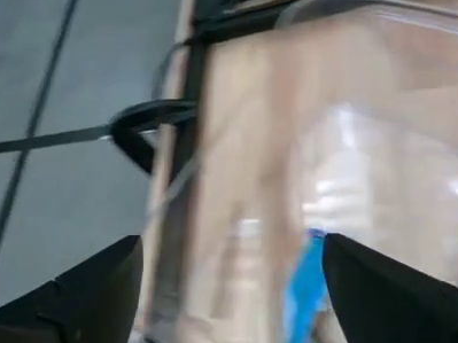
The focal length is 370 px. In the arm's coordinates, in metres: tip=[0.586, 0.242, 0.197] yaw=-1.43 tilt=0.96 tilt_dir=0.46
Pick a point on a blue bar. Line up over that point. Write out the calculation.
Blue bar: pixel (302, 311)
Going straight down, the gripper lands at: (329, 342)
Error right in the image ≈ -0.012 m
Error up in the image ≈ 0.019 m
Image right, in the arm's axes = (cos(yaw), sin(yaw)) = (cos(-1.43), sin(-1.43)) = (0.140, -0.990)
Image up, in the arm's axes = (-sin(yaw), cos(yaw)) = (0.990, 0.140)
Move = error right · image right + error up · image up = -0.012 · (0.140, -0.990) + 0.019 · (0.990, 0.140) = (0.017, 0.015) m
Target = tip + move = (0.586, 0.242) + (0.017, 0.015) = (0.603, 0.257) m
Length of the move = √(0.017² + 0.015²) = 0.023 m
Lined up before the move (within 0.02 m)? 0.023 ≥ 0.02, so no
